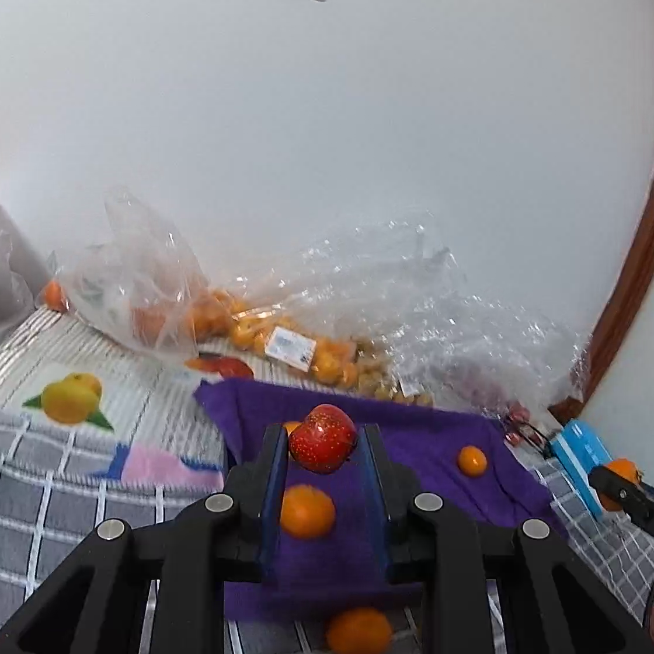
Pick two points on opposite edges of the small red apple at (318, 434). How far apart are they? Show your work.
Physical size ~ 2.1 cm
Opposite edges: (306, 416), (340, 467)
Size in the image = sqrt((340 - 306)**2 + (467 - 416)**2) = 61 px
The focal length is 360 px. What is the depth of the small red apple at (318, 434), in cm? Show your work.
Distance from the camera = focal length * physical size / size in the image = 360 * 2.1 / 61 = 12.4 cm
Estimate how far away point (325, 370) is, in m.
0.427
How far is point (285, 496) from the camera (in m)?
0.240
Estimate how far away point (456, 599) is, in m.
0.048
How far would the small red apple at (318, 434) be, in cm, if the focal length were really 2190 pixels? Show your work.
Distance from the camera = focal length * physical size / size in the image = 2190 * 2.1 / 61 = 75.4 cm
